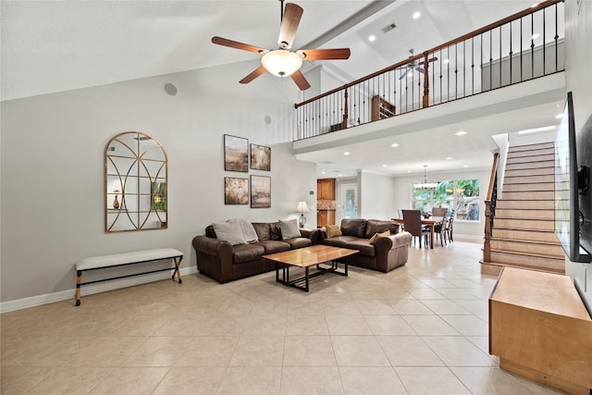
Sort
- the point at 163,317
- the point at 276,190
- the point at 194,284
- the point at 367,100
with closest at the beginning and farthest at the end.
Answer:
the point at 163,317 → the point at 194,284 → the point at 276,190 → the point at 367,100

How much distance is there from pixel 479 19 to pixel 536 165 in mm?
3492

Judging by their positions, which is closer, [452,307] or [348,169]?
[452,307]

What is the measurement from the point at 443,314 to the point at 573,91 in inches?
94.4

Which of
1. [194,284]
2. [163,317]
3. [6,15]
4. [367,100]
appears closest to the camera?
[6,15]

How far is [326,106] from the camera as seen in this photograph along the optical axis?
7074 mm

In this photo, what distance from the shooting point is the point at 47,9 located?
6.57 ft

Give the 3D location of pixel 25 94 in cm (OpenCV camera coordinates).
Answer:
(-323, -122, 285)

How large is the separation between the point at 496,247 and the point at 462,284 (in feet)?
4.57

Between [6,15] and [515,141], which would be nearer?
[6,15]

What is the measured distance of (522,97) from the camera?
120 inches

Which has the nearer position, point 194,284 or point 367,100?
point 194,284

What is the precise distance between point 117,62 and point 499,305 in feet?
15.7

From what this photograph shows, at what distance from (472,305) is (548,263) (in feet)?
6.74

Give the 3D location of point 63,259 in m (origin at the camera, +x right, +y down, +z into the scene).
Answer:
(-3.06, 0.82, 3.15)

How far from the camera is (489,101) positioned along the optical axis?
3.29 m

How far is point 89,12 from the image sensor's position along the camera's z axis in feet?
7.29

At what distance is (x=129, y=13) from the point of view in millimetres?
2496

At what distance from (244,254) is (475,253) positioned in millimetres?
5499

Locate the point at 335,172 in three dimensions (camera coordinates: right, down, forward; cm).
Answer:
(152, -97, 927)

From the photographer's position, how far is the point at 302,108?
645cm

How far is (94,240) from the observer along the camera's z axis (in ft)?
11.1

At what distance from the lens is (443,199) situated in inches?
360
